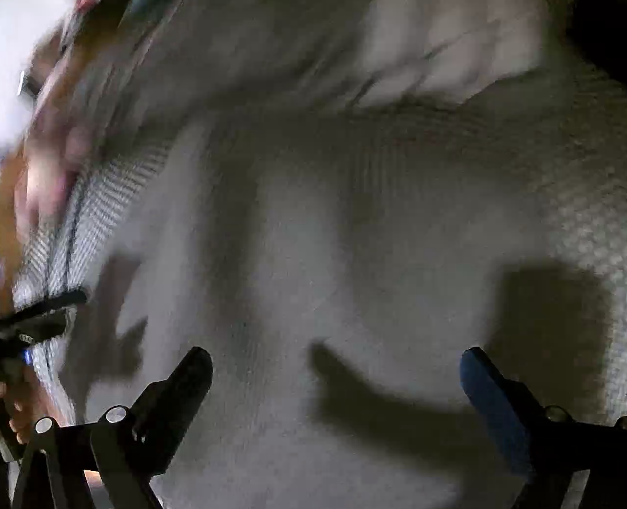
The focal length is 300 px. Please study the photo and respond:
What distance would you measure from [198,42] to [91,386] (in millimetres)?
458

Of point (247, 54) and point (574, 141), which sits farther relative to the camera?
point (247, 54)

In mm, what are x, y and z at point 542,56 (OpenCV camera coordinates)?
(199, -184, 170)

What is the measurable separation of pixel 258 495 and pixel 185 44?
1.743ft

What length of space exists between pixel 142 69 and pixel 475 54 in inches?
19.50

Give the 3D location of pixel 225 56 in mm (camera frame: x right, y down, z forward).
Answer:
(-111, -239, 302)

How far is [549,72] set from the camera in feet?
0.572

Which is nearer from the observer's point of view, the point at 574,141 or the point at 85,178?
the point at 574,141

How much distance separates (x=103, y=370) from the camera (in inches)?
10.48

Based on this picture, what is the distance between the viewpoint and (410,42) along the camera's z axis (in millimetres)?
216

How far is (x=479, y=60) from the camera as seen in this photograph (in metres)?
0.196

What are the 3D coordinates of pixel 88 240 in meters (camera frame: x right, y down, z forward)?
(-0.388, -0.029, 0.419)

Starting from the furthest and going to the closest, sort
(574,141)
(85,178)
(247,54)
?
1. (85,178)
2. (247,54)
3. (574,141)

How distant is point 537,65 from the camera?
0.577 feet

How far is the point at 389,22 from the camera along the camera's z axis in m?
0.219

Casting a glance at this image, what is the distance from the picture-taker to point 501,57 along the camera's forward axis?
0.611 ft

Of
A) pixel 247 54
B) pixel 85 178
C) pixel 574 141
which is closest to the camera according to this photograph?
pixel 574 141

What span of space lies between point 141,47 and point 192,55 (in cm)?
25.3

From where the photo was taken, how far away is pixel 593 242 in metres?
0.155

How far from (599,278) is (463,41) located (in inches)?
8.84

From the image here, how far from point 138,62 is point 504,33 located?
0.558 metres

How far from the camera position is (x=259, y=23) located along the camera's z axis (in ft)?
0.918
